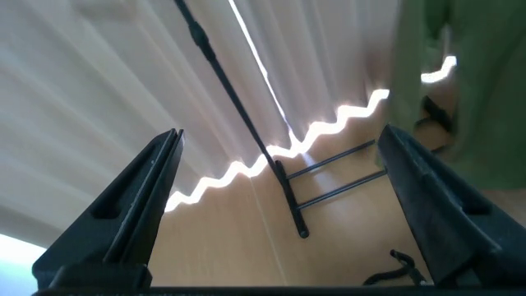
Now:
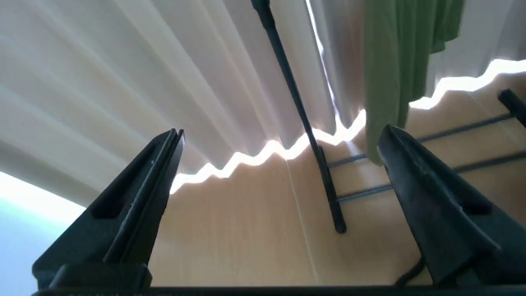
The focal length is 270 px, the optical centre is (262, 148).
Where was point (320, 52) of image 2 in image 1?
[266, 77]
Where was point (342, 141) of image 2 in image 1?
[298, 153]
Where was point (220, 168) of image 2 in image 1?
[188, 194]
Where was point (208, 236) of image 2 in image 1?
[181, 261]
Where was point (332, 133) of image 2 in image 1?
[288, 148]
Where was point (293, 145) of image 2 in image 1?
[255, 164]
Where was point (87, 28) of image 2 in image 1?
[48, 71]
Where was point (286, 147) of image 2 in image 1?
[248, 166]
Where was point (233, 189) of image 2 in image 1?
[203, 213]
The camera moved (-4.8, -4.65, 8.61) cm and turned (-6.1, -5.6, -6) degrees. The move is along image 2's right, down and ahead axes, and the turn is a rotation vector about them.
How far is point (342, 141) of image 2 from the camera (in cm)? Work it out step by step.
In image 1: (298, 153)
Lens distortion: small
Without the rotation = (298, 153) rotated by (6.1, 5.6, 6) degrees = (326, 129)
Disparity in x = 326 − 342 = -16 px
Pixels from centre = 326 − 262 = 64 px
Depth = (focal length × move right − pixels from centre × move ahead) ÷ disparity = (270 × (-4.8) − 64 × 8.61) ÷ (-16) = (-1296 − 551.04) ÷ (-16) = -1847.04 ÷ (-16) = 115.4 cm
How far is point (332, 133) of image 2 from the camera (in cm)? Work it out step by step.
In image 1: (288, 148)
Lens distortion: small
Without the rotation = (288, 148) rotated by (6.1, 5.6, 6) degrees = (317, 123)
Disparity in x = 317 − 332 = -15 px
Pixels from centre = 317 − 262 = 55 px
Depth = (focal length × move right − pixels from centre × move ahead) ÷ disparity = (270 × (-4.8) − 55 × 8.61) ÷ (-15) = (-1296 − 473.55) ÷ (-15) = -1769.55 ÷ (-15) = 118.0 cm
